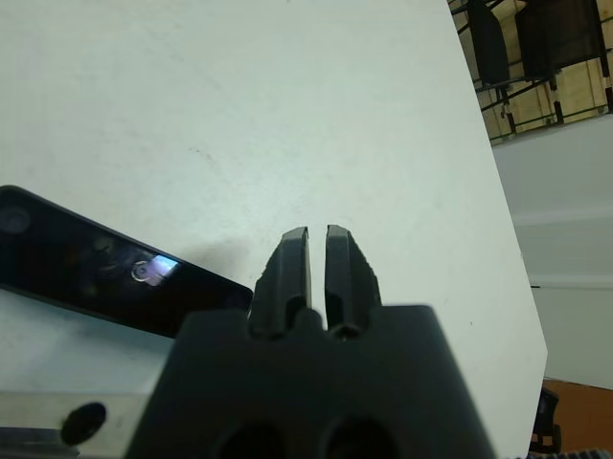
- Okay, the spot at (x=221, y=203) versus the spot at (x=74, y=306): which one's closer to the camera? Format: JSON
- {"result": "spot at (x=74, y=306)"}
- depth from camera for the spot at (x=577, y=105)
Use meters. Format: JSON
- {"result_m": 1.871}
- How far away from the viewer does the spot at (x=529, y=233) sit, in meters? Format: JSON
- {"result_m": 2.299}
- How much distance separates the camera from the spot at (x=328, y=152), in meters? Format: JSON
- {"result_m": 0.187}
